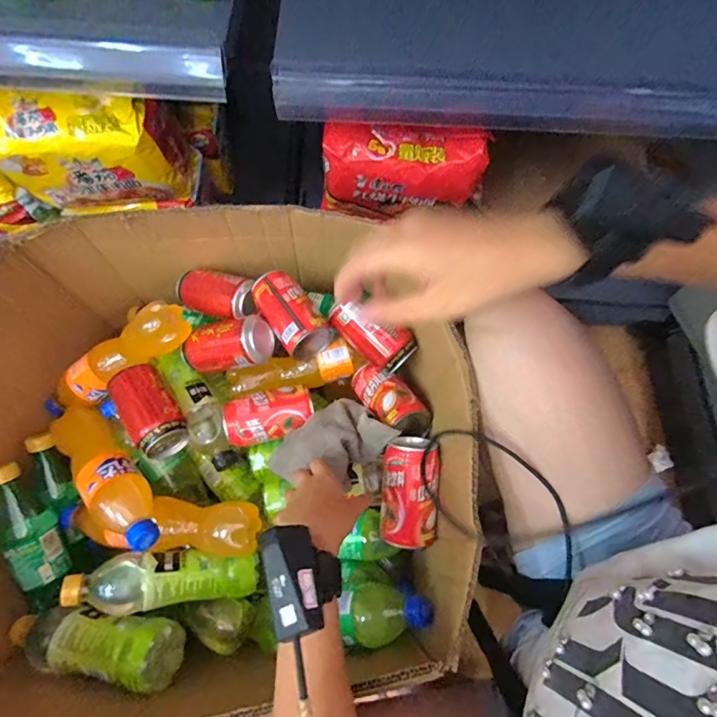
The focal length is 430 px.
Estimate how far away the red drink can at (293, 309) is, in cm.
56.8
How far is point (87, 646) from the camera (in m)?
0.432
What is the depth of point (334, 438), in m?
0.501
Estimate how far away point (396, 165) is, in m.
0.528
